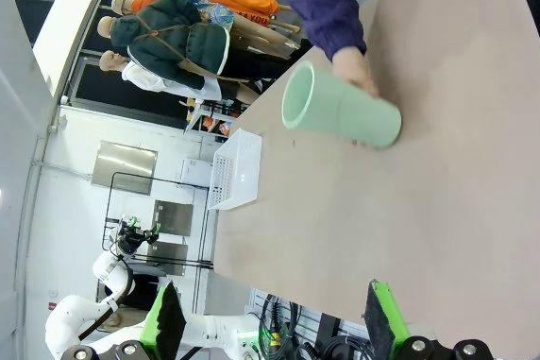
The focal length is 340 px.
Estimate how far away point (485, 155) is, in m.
0.335
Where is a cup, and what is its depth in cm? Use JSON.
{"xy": [343, 111], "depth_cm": 42.2}
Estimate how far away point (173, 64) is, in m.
2.093
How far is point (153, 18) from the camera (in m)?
1.955
